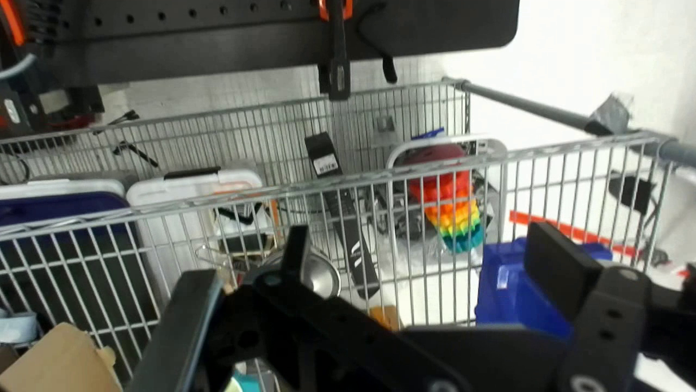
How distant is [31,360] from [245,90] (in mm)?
788

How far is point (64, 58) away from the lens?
344mm

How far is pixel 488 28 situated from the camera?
37.3 cm

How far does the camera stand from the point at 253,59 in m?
0.36

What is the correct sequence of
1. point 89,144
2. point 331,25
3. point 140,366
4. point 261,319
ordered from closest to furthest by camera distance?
1. point 140,366
2. point 261,319
3. point 331,25
4. point 89,144

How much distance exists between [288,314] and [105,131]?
115.0 centimetres

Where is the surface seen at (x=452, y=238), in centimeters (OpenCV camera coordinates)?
(24.1, 9.4, 91.7)

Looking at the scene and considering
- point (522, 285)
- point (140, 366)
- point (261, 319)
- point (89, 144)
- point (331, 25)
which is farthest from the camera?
point (89, 144)

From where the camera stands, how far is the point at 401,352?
0.08 m

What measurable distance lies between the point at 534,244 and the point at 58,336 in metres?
0.52

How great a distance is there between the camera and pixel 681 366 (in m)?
0.11

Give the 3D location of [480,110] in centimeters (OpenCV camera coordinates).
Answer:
(36.3, -23.8, 109.3)

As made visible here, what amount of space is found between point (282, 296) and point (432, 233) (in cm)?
90.3

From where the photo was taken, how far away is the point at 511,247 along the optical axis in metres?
0.48

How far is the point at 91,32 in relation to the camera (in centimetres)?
33.6

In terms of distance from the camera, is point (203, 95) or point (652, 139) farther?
point (203, 95)

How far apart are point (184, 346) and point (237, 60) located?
12.54 inches

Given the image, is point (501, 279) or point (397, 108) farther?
point (397, 108)

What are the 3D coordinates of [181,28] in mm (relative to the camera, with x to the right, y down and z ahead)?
(-143, -144, 342)

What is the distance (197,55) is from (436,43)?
0.715 feet

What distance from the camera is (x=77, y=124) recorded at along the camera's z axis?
3.368 ft

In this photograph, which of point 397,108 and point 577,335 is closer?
point 577,335

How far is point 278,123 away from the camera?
105.2cm
